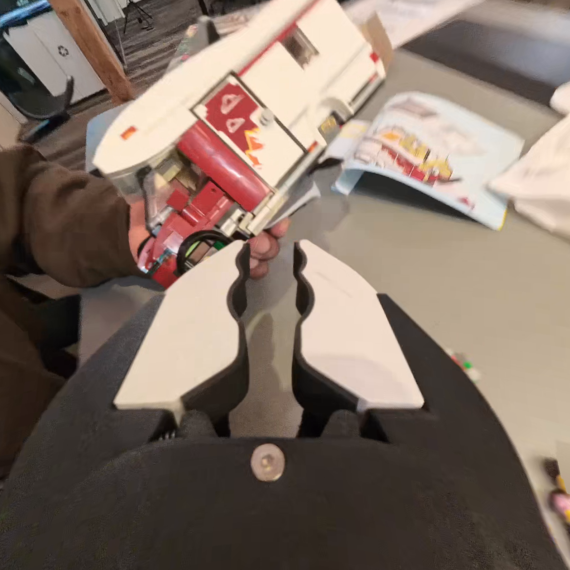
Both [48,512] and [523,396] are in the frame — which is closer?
[48,512]

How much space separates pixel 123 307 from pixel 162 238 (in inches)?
8.24

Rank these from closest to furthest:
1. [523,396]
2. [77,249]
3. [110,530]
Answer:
[110,530] → [523,396] → [77,249]

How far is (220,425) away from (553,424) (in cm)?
21.7

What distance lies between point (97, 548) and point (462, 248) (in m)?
0.290

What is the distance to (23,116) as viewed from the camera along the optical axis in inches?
119.97

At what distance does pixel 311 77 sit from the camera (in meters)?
0.151

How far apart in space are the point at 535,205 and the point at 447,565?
299 millimetres

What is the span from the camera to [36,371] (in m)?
0.262

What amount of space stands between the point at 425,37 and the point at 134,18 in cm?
630.2

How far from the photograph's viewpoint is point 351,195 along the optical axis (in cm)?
31.7

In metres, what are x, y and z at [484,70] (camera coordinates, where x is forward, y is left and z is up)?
(0.379, -0.268, 0.295)

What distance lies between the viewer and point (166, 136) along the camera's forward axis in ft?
0.418

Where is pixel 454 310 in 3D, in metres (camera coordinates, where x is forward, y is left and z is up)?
(0.235, -0.132, -0.018)

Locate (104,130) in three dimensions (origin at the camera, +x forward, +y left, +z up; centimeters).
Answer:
(53.7, 36.3, 31.1)

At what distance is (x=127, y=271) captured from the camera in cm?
29.2

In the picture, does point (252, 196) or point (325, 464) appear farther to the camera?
point (252, 196)

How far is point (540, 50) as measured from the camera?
374 mm

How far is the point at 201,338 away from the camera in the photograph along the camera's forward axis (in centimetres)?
7.9

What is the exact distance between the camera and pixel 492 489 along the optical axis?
5.5 centimetres

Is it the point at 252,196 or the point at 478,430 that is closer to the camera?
the point at 478,430

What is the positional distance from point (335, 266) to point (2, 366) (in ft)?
0.982

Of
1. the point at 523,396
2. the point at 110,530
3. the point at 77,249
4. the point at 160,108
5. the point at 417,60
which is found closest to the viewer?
the point at 110,530
